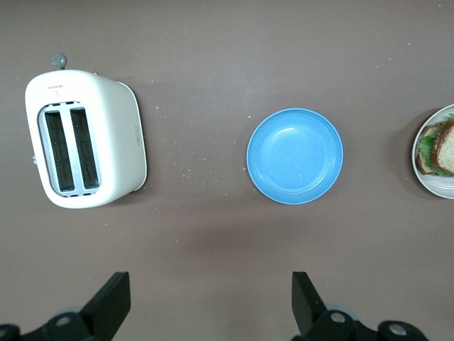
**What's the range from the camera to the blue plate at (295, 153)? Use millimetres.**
around 582 millimetres

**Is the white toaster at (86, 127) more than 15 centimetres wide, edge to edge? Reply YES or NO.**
YES

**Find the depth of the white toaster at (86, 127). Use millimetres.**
around 464 millimetres

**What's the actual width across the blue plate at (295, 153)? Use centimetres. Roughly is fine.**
around 20 centimetres

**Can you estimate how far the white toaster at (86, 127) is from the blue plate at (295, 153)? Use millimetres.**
around 402 millimetres

